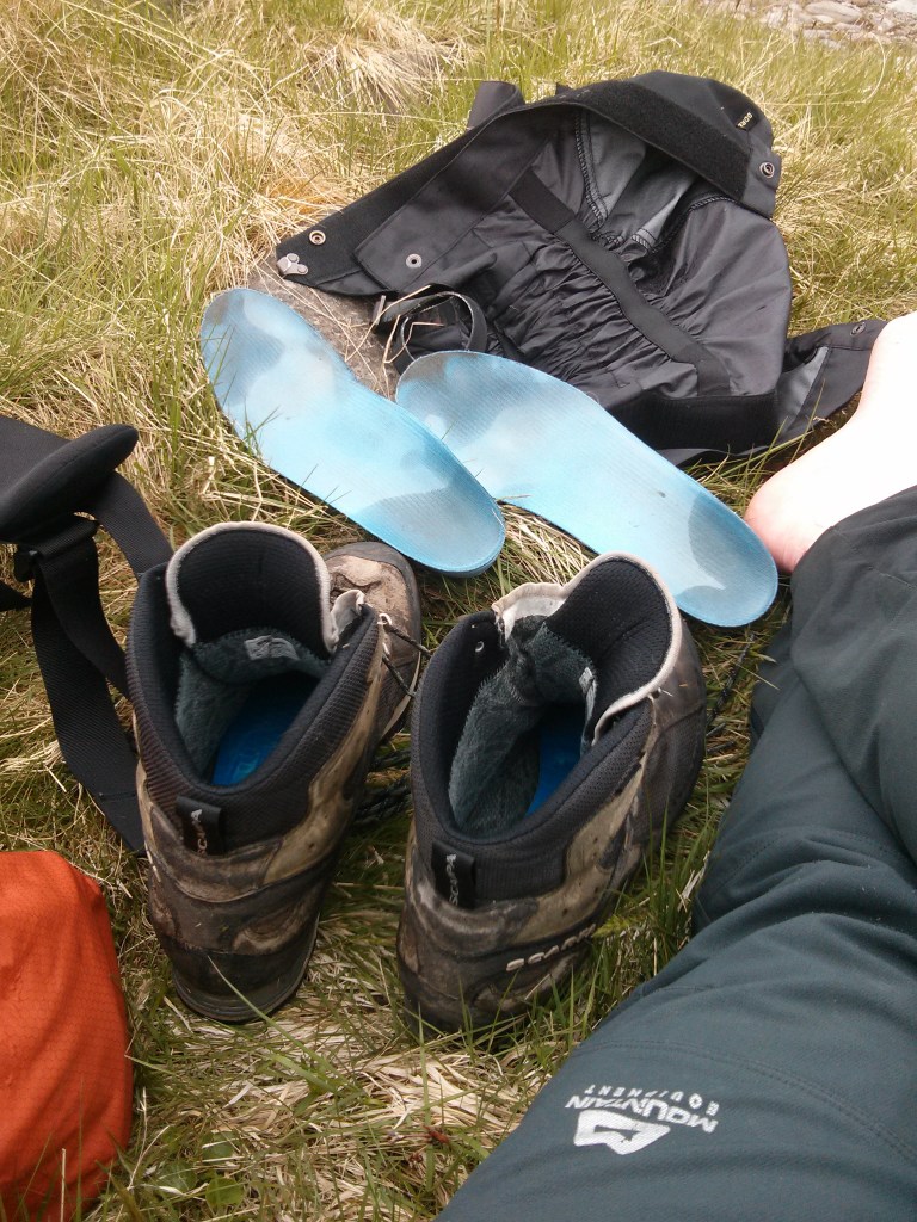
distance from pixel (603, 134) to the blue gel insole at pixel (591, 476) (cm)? About 23.3 cm
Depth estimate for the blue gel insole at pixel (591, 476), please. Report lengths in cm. About 72.9 cm
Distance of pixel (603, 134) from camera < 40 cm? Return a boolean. False
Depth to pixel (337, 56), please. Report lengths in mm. About 1018 mm
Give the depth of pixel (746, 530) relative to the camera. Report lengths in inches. About 27.2 in
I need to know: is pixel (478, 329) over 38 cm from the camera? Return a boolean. True
